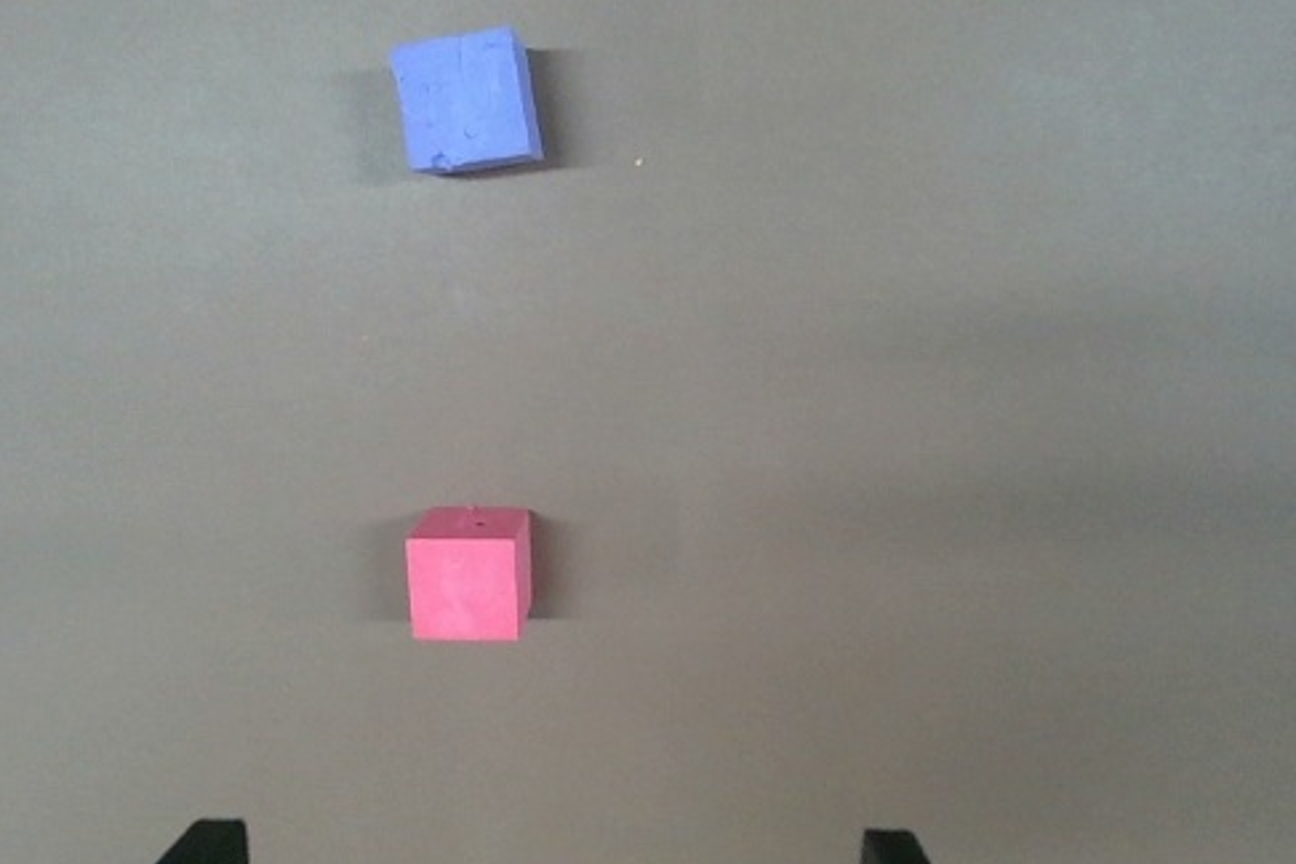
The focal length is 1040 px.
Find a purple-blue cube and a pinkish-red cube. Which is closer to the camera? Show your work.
Purple-blue cube: at (470, 102), depth ≈ 50.1 cm
Pinkish-red cube: at (470, 574), depth ≈ 56.6 cm
Compare the depths: 50.1 < 56.6
Closer: purple-blue cube
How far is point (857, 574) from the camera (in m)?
0.62
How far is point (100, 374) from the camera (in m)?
0.60
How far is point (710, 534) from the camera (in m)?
0.61
